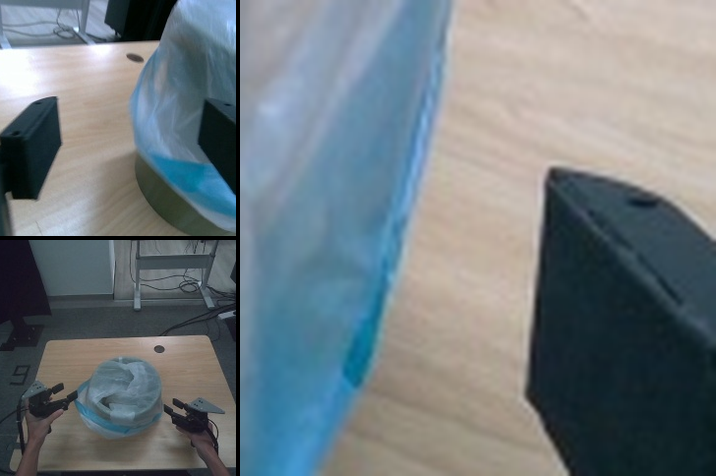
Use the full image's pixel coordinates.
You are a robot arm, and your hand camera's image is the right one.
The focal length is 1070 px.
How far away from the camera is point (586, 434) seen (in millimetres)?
100

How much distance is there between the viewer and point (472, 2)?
337mm

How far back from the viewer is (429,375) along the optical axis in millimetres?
224

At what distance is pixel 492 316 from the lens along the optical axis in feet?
0.776

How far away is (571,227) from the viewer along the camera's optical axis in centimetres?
10.1

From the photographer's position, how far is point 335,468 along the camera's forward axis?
20.7 cm

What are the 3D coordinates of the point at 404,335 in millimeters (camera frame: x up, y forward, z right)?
(-21, 233, -17)

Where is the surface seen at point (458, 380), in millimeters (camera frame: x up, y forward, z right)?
(-29, 223, -5)

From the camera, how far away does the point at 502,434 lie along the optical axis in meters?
0.213

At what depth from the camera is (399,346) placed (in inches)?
9.07

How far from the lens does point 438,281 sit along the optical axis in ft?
0.801

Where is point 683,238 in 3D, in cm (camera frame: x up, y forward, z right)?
(0.0, 9.5, 1.6)
